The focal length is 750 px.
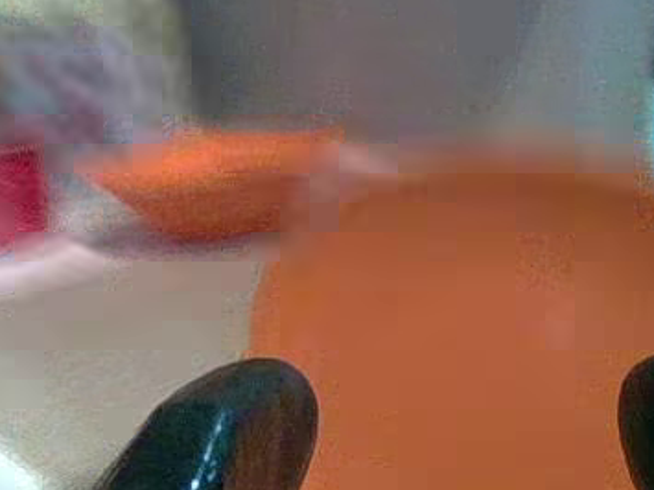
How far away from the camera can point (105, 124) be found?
0.66 metres

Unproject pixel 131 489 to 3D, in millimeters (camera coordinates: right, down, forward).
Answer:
(-17, 22, 67)

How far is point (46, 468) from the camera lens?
0.29 metres

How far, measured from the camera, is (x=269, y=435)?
0.09 metres

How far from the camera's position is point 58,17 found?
0.62 m

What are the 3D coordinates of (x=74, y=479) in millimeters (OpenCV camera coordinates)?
(-97, 91, 293)

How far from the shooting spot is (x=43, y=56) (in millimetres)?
634

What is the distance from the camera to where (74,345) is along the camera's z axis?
15.60 inches

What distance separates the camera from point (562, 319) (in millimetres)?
250

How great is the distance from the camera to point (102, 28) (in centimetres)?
62.7

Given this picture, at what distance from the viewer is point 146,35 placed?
69.2cm

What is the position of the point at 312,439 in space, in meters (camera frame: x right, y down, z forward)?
(-0.002, 0.029, 0.110)
